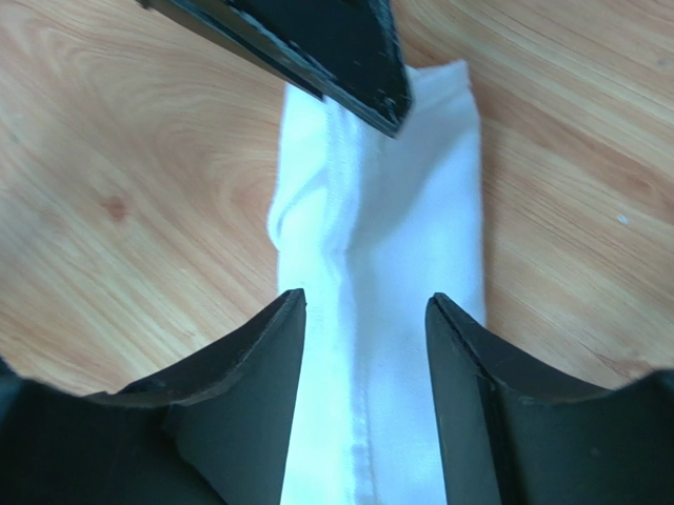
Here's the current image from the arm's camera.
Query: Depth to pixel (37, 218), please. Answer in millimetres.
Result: 276 mm
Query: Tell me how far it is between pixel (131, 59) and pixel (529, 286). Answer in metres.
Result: 0.242 m
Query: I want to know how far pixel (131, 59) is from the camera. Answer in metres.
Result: 0.259 m
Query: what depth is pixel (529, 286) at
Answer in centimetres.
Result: 18.7 cm
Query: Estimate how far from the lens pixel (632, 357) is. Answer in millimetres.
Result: 173 mm
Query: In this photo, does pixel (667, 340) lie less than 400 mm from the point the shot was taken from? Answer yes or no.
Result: Yes
